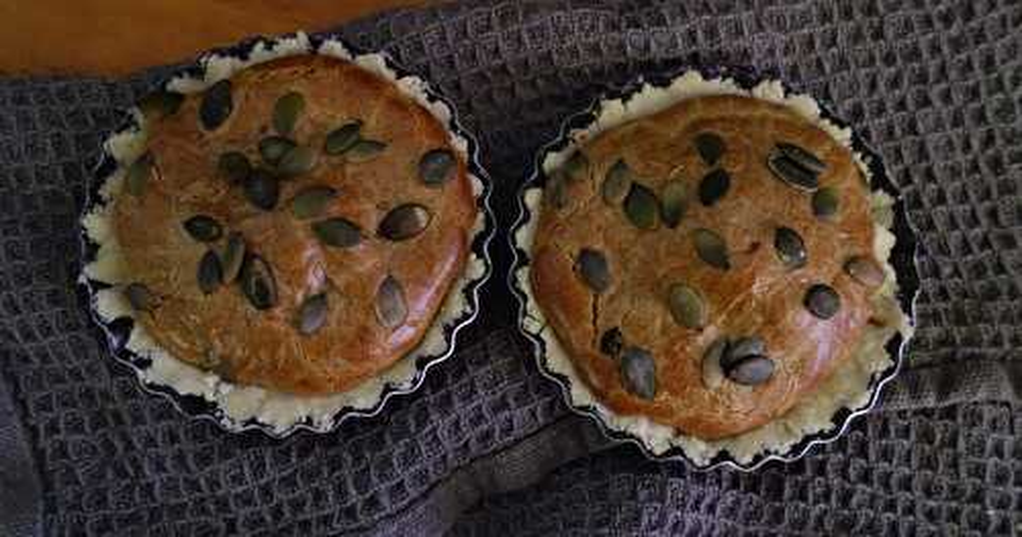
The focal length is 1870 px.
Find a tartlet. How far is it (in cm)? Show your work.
Pixel: (289, 235)
Opposite edges: (101, 313), (469, 154)
Size in pixels = √((469 - 101)² + (313 - 154)²) = 401 px
Real size ≈ 10.6 cm
Distance = focal length · real size / size in pixels = 1870 · 10.6 / 401 = 49.4 cm
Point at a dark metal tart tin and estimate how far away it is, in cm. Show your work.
Pixel: (389, 388)
Opposite edges: (95, 319), (487, 201)
Size in pixels = √((487 - 95)² + (319 - 201)²) = 409 px
Real size ≈ 10.9 cm
Distance = focal length · real size / size in pixels = 1870 · 10.9 / 409 = 49.8 cm
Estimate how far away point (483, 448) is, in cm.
52.2
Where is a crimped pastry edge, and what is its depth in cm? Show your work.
Pixel: (256, 397)
Opposite edges: (256, 45), (285, 433)
Size in pixels = √((285 - 256)² + (433 - 45)²) = 389 px
Real size ≈ 10.4 cm
Distance = focal length · real size / size in pixels = 1870 · 10.4 / 389 = 50.0 cm
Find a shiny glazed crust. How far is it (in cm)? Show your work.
Pixel: (289, 235)
Opposite edges: (142, 321), (448, 141)
Size in pixels = √((448 - 142)² + (321 - 141)²) = 355 px
Real size ≈ 9.4 cm
Distance = focal length · real size / size in pixels = 1870 · 9.4 / 355 = 49.5 cm
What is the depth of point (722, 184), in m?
0.499
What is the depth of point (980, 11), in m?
0.563
